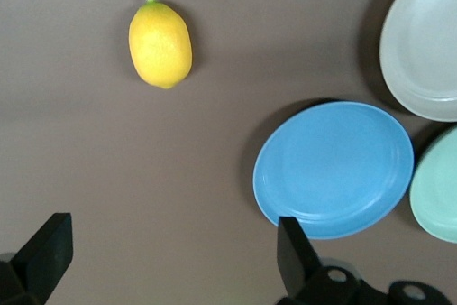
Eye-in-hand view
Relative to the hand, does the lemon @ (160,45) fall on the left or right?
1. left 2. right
1.

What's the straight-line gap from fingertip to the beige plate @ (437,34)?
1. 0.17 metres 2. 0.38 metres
2.

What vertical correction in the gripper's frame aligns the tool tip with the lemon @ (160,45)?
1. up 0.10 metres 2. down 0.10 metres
1.

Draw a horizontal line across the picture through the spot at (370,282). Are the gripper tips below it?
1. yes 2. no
2.

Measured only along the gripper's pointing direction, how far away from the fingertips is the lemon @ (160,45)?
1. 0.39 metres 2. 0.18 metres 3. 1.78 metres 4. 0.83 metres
2.

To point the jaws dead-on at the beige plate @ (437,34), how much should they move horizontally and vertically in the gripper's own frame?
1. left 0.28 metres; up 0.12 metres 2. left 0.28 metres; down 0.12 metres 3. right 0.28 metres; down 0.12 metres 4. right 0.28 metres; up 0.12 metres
4.

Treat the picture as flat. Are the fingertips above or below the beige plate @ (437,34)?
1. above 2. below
2.

